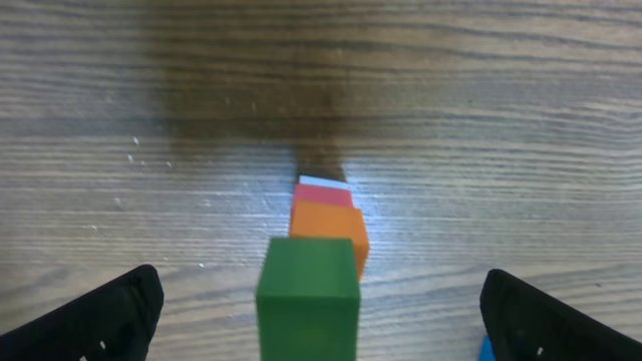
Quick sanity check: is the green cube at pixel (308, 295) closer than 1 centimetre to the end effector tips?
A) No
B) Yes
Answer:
A
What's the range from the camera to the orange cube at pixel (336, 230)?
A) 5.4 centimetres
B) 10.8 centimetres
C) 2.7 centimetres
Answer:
B
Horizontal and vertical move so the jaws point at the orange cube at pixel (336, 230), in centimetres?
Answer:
0.5 centimetres to the right, 0.9 centimetres up
